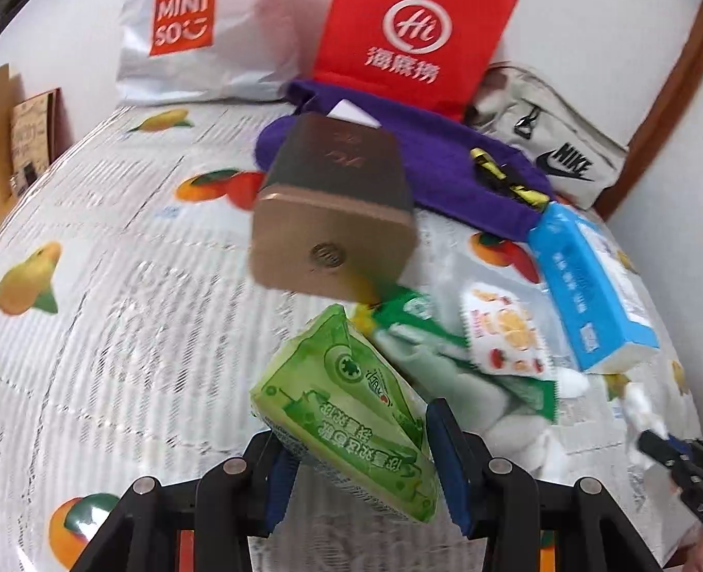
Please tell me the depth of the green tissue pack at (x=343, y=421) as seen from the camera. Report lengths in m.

0.084 m

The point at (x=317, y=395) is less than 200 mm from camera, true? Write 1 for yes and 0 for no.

1

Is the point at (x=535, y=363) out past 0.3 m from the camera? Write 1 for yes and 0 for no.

0

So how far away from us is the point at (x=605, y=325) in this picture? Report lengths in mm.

184 mm

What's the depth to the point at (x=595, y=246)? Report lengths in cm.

22.7 cm

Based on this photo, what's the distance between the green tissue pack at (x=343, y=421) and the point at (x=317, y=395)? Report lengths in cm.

1.1 cm

